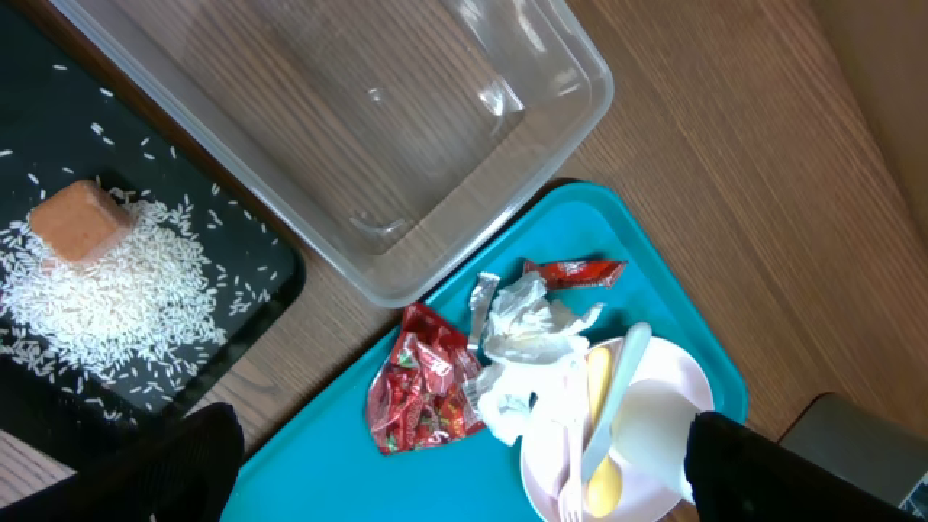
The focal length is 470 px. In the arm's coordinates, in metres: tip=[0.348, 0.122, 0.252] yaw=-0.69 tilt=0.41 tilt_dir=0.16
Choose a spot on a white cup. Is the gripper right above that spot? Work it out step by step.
White cup: pixel (653, 421)
Where the gripper would land: (377, 277)
Error right in the image ≈ 0.216 m
Error up in the image ≈ -0.131 m
Image right, in the arm's axes = (cos(yaw), sin(yaw)) = (cos(-0.69), sin(-0.69)) = (0.771, -0.637)
Image up, in the arm's axes = (-sin(yaw), cos(yaw)) = (0.637, 0.771)
Move = error right × image right + error up × image up = 0.216 × (0.771, -0.637) + (-0.131) × (0.637, 0.771) = (0.083, -0.239) m
Target = tip + move = (0.348, 0.122) + (0.083, -0.239) = (0.431, -0.117) m
Length of the move = √(0.083² + (-0.239)²) = 0.253 m
Lined up (within 0.02 m)? 0.253 ≥ 0.02, so no
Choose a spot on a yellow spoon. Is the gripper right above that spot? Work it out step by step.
Yellow spoon: pixel (603, 486)
Where the gripper would land: (377, 277)
Error right in the image ≈ 0.200 m
Error up in the image ≈ -0.209 m
Image right, in the arm's axes = (cos(yaw), sin(yaw)) = (cos(-0.69), sin(-0.69)) = (0.771, -0.637)
Image up, in the arm's axes = (-sin(yaw), cos(yaw)) = (0.637, 0.771)
Move = error right × image right + error up × image up = 0.200 × (0.771, -0.637) + (-0.209) × (0.637, 0.771) = (0.021, -0.289) m
Target = tip + move = (0.348, 0.122) + (0.021, -0.289) = (0.369, -0.167) m
Length of the move = √(0.021² + (-0.289)²) = 0.290 m
Lined up (within 0.02 m)? 0.290 ≥ 0.02, so no
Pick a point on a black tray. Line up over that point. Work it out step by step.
Black tray: pixel (55, 102)
Where the gripper would land: (377, 277)
Error right in the image ≈ -0.179 m
Error up in the image ≈ 0.097 m
Image right, in the arm's axes = (cos(yaw), sin(yaw)) = (cos(-0.69), sin(-0.69)) = (0.771, -0.637)
Image up, in the arm's axes = (-sin(yaw), cos(yaw)) = (0.637, 0.771)
Move = error right × image right + error up × image up = -0.179 × (0.771, -0.637) + 0.097 × (0.637, 0.771) = (-0.076, 0.189) m
Target = tip + move = (0.348, 0.122) + (-0.076, 0.189) = (0.272, 0.311) m
Length of the move = √((-0.076)² + 0.189²) = 0.204 m
Already lined up (within 0.02 m)? 0.204 ≥ 0.02, so no
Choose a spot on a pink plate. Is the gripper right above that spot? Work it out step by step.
Pink plate: pixel (669, 364)
Where the gripper would land: (377, 277)
Error right in the image ≈ 0.252 m
Error up in the image ≈ -0.099 m
Image right, in the arm's axes = (cos(yaw), sin(yaw)) = (cos(-0.69), sin(-0.69)) = (0.771, -0.637)
Image up, in the arm's axes = (-sin(yaw), cos(yaw)) = (0.637, 0.771)
Move = error right × image right + error up × image up = 0.252 × (0.771, -0.637) + (-0.099) × (0.637, 0.771) = (0.131, -0.237) m
Target = tip + move = (0.348, 0.122) + (0.131, -0.237) = (0.479, -0.115) m
Length of the move = √(0.131² + (-0.237)²) = 0.271 m
Lined up (within 0.02 m)? 0.271 ≥ 0.02, so no
